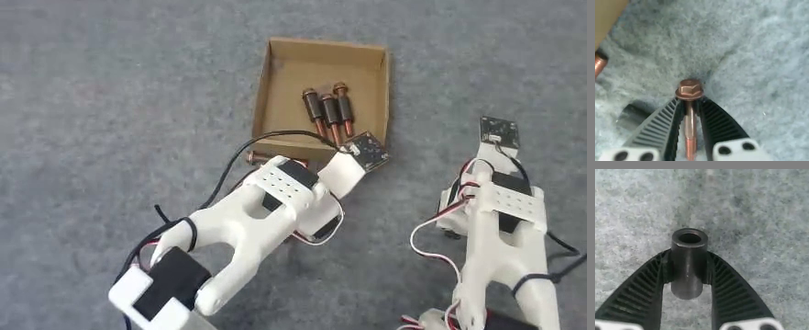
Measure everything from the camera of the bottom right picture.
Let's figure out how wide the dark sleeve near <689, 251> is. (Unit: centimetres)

Approx. 2.1 centimetres

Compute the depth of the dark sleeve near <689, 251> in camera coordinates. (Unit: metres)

Approx. 0.106 metres

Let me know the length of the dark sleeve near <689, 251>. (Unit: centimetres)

Approx. 3.9 centimetres

